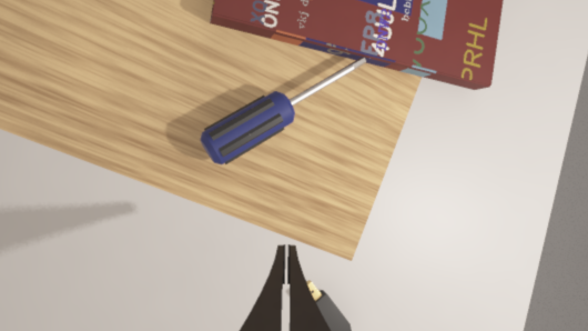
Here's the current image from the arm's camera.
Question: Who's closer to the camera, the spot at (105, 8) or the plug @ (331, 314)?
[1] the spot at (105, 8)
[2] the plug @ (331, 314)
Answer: [1] the spot at (105, 8)

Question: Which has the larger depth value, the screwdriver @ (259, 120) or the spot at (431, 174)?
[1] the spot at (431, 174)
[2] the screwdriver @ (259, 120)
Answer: [1] the spot at (431, 174)

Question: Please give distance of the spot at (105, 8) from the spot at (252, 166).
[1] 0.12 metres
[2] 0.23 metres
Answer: [1] 0.12 metres

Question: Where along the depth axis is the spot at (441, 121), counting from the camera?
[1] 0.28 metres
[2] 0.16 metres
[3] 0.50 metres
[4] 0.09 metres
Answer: [1] 0.28 metres

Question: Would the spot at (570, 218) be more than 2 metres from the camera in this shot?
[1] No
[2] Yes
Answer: [1] No

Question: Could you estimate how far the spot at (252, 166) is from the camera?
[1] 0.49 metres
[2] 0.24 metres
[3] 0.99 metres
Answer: [2] 0.24 metres

